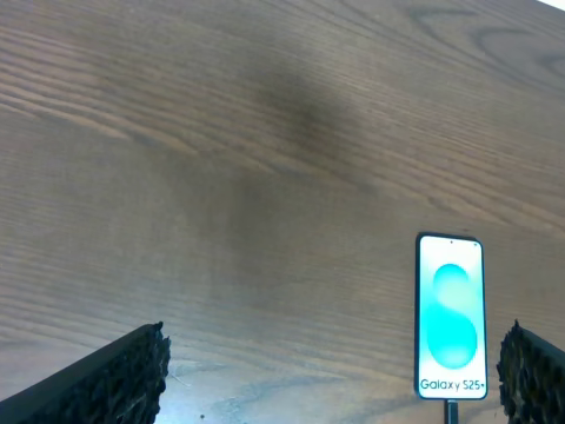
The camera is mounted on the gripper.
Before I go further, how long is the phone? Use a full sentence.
Measured end to end, the phone is approximately 0.158m.
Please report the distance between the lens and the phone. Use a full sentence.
The depth at the phone is 0.384m.
